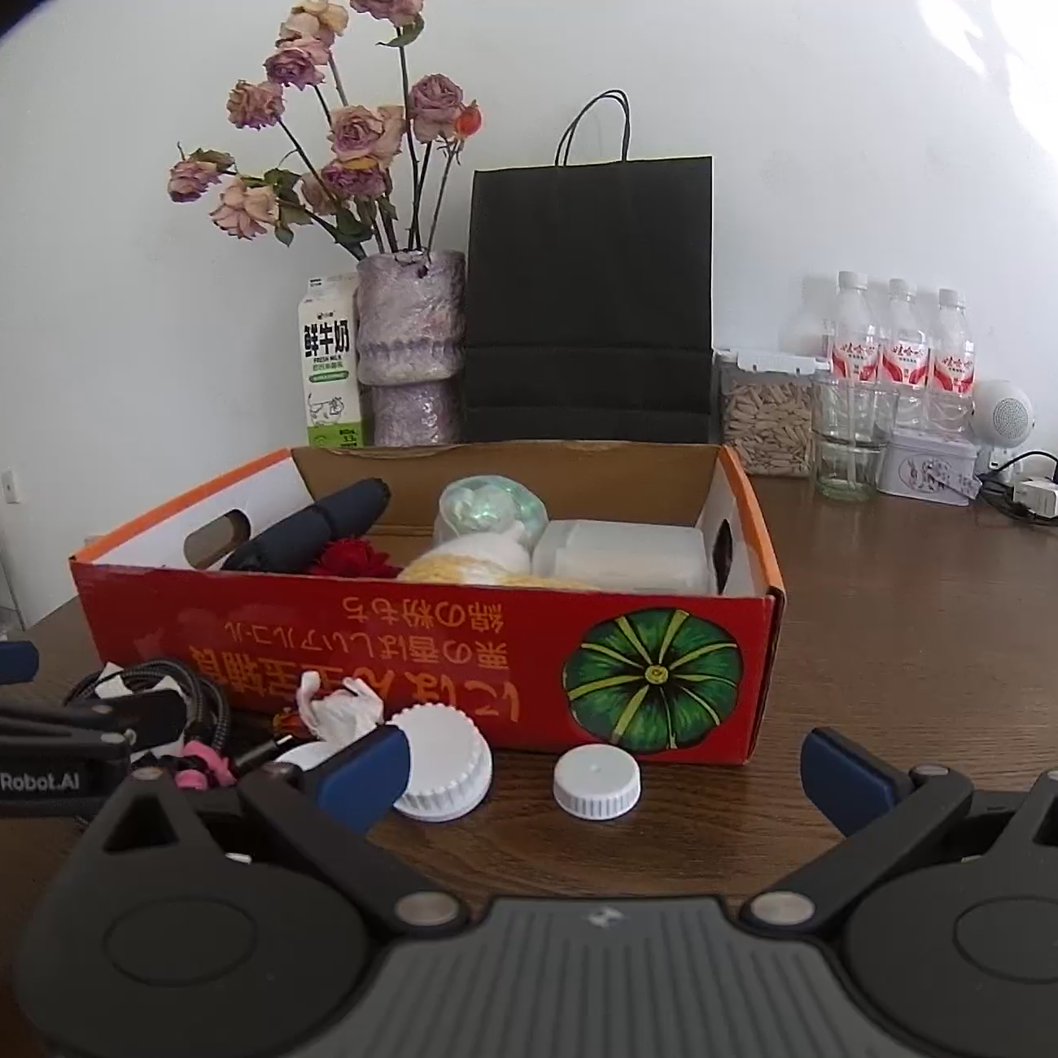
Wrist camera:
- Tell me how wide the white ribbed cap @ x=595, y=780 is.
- 1.1 in
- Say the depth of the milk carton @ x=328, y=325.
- 24.0 in
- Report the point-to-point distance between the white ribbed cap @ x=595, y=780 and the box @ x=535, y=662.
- 1.8 in
